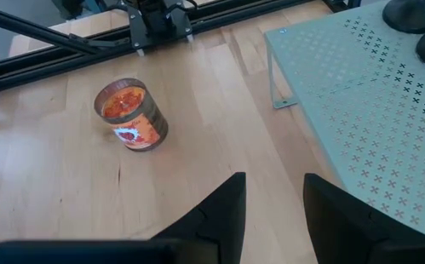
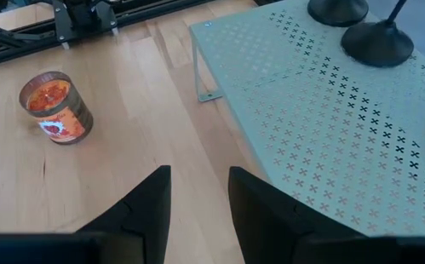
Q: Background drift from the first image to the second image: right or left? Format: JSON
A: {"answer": "left"}
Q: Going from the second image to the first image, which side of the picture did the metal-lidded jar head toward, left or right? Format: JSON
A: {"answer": "right"}
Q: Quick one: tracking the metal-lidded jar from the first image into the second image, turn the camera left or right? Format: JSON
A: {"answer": "left"}
